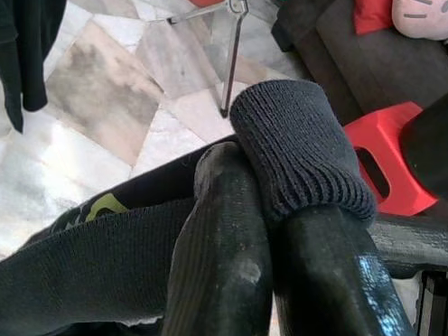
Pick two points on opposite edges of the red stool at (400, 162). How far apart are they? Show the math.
Actual span ~ 28.0 cm
Edge pixels: (379, 109), (420, 211)
Span in the image = sqrt((420 - 379)**2 + (211 - 109)**2) = 110 px
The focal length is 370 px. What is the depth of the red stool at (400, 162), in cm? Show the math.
Depth = focal length * actual span / span in the image = 370 * 28.0 / 110 = 94.2 cm
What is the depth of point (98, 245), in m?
0.117
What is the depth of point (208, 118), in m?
1.223
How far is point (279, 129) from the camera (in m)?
0.078
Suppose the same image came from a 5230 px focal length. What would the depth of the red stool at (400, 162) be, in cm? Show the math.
Depth = focal length * actual span / span in the image = 5230 * 28.0 / 110 = 1331.3 cm
